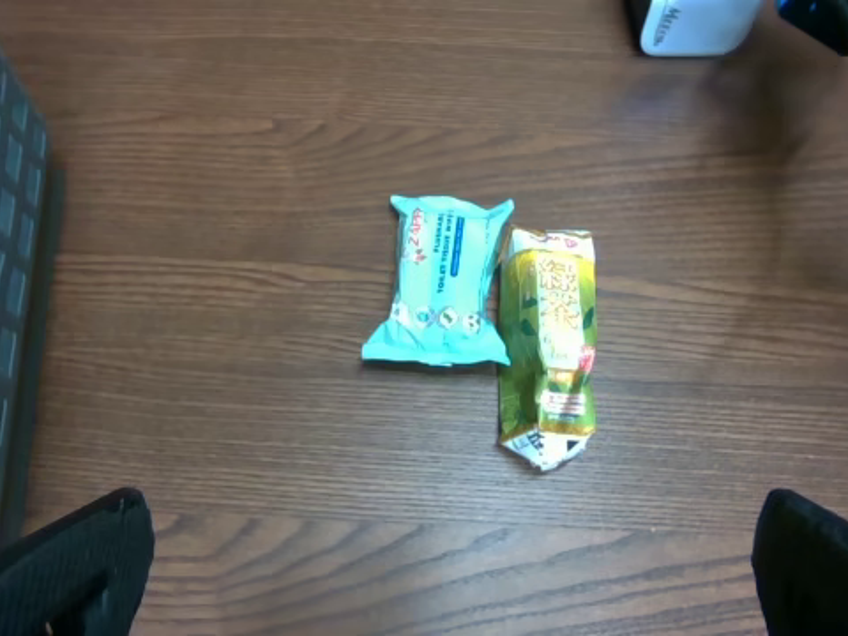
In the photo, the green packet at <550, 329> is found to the right of the gripper.
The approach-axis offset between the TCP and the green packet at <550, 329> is 0.21 metres.
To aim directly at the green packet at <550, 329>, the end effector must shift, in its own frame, down.
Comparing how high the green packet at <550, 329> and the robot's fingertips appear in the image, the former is higher.
